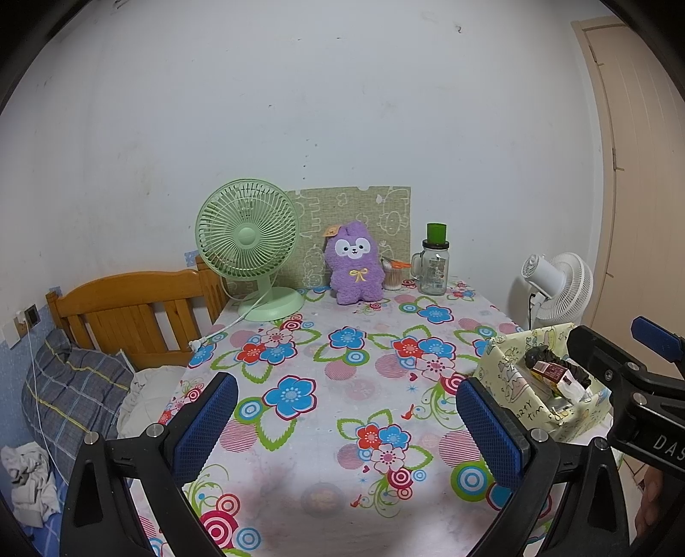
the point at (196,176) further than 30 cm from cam Yes
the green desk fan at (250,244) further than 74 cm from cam No
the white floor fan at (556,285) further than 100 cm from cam No
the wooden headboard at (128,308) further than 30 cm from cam Yes
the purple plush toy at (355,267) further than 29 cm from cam Yes
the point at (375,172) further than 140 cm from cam No
